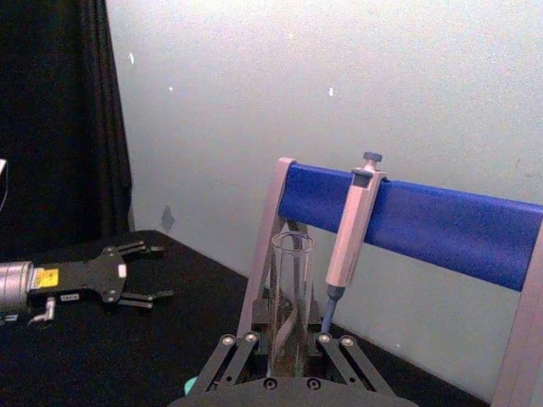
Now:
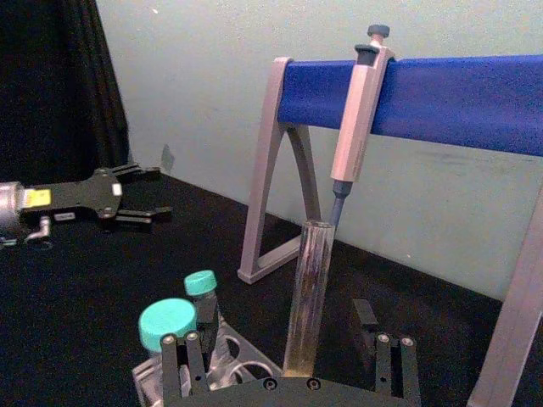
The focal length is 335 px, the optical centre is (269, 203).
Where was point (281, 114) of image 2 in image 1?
[282, 209]
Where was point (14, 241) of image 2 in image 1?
[15, 316]
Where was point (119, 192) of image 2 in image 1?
[124, 274]
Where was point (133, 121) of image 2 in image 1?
[138, 180]
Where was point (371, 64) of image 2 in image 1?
[365, 186]
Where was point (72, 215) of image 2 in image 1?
[77, 296]
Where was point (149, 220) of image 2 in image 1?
[151, 305]
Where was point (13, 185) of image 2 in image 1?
[26, 265]
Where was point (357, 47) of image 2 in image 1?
[354, 172]
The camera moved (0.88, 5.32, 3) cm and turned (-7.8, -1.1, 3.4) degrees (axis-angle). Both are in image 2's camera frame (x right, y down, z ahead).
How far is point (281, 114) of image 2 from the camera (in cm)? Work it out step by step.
In image 1: (282, 209)
Lens distortion: small
With the camera's turn undone = (282, 209) rotated by (7.8, 1.1, -3.4) degrees = (288, 162)
Shift in y = 162 - 114 = 48 px
Pixels from centre = 162 - 203 = -41 px
Depth = (focal length · move down - pixels from centre · move ahead) / shift = (335 · 5.32 - (-41) · 3) / 48 = (1782.2 - (-123)) / 48 = 1905.2 / 48 = 39.7 cm
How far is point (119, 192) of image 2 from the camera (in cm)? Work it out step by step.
In image 1: (124, 274)
Lens distortion: small
With the camera's turn undone = (124, 274) rotated by (7.8, 1.1, -3.4) degrees = (137, 235)
Shift in y = 235 - 192 = 43 px
Pixels from centre = 235 - 203 = 32 px
Depth = (focal length · move down - pixels from centre · move ahead) / shift = (335 · 5.32 - 32 · 3) / 43 = (1782.2 - 96) / 43 = 1686.2 / 43 = 39.2 cm
